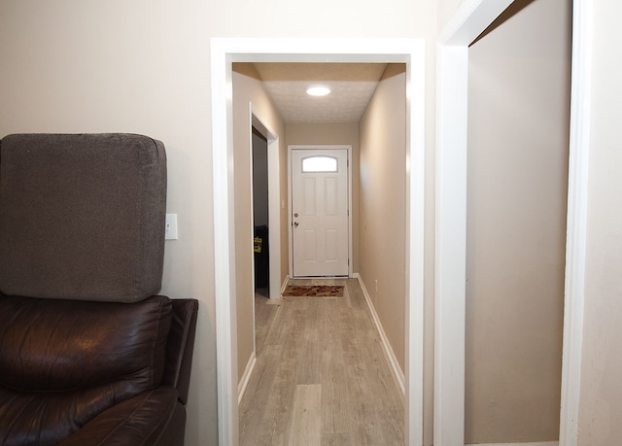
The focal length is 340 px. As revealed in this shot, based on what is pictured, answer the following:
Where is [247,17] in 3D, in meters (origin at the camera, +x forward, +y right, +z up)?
(1.57, -0.29, 0.94)

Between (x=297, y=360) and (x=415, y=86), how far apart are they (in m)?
2.31

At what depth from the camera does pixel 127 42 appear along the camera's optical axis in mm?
1576

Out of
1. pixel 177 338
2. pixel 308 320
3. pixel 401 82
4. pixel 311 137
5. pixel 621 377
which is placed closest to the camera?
pixel 621 377

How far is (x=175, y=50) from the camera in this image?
1.58 m

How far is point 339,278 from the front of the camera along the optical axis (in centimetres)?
570

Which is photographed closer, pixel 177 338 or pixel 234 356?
pixel 177 338

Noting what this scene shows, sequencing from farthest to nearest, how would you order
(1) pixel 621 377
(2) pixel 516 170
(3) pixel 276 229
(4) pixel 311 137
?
1. (4) pixel 311 137
2. (3) pixel 276 229
3. (2) pixel 516 170
4. (1) pixel 621 377

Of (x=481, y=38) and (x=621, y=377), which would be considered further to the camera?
(x=481, y=38)

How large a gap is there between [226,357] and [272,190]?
3122mm

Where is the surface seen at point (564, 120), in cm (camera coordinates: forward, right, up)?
(175, 130, 53)

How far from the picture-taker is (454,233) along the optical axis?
158 cm

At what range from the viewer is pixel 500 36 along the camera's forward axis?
1.68 meters

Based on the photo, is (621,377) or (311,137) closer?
(621,377)

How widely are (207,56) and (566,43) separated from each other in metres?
1.78

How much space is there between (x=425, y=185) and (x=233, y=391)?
1383 millimetres

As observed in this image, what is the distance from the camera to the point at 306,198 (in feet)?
18.6

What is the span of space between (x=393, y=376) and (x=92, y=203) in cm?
229

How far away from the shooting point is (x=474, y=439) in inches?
70.7

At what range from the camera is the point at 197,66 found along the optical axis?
1.58 meters

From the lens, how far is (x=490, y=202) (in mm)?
1727

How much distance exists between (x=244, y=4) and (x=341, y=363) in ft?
8.42

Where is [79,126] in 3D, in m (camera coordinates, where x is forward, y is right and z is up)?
(1.61, -1.09, 0.45)
